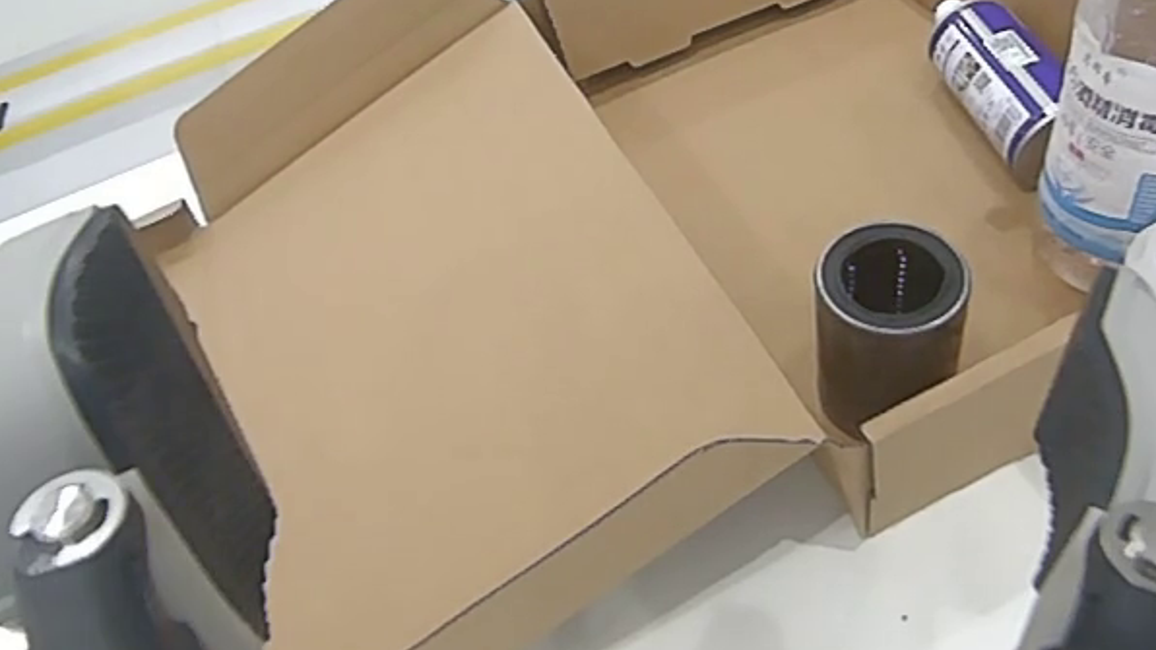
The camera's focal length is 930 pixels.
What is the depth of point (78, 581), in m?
0.075
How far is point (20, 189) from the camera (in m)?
2.059
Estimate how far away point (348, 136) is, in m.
0.485
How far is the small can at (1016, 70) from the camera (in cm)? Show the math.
Real size ≈ 4.3 cm
Endpoints: (967, 110), (1044, 49)
Apparent size = √((1044 − 967)² + (110 − 49)²) = 98 px
Distance from the camera = focal length × real size ÷ apparent size = 930 × 4.3 ÷ 98 = 40.8 cm
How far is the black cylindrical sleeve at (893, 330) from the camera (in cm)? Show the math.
Real size ≈ 4.8 cm
Endpoints: (815, 330), (964, 330)
Apparent size = 964 − 815 = 149 px
Distance from the camera = focal length × real size ÷ apparent size = 930 × 4.8 ÷ 149 = 30.0 cm
